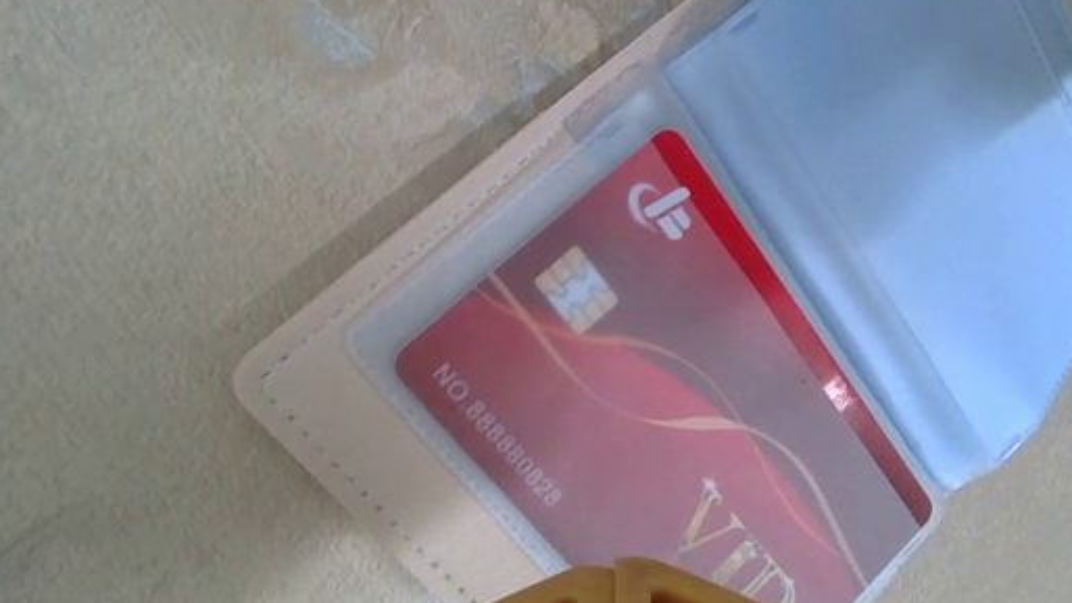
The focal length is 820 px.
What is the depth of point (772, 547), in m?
0.140
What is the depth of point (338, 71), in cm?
11.1
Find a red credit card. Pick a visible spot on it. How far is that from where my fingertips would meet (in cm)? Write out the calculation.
Where the fingertips would meet: at (609, 598), depth ≈ 9.4 cm
Red credit card: at (637, 378), depth ≈ 12.9 cm
Ahead = object depth - fingertip depth = 12.9 - 9.4 = 3.5 cm
Right of the fingertips ≈ 0.5 cm
Down from the fingertips ≈ -2.2 cm
Straight-line distance = sqrt(ahead^2 + right^2 + down^2) = sqrt(3.5^2 + 0.5^2 + (-2.2)^2) = 4.2 cm
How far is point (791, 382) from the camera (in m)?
0.138
